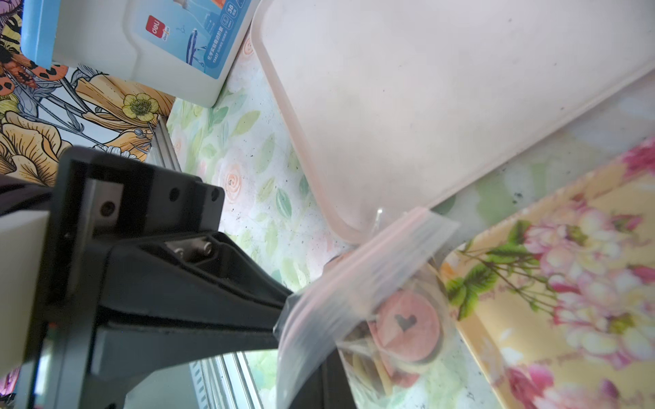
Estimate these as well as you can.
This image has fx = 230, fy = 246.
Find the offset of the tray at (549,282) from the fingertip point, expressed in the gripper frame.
right by 0.117 metres, up by 0.006 metres, forward by 0.030 metres
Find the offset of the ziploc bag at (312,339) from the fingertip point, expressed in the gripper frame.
left by 0.004 metres, up by 0.017 metres, back by 0.010 metres
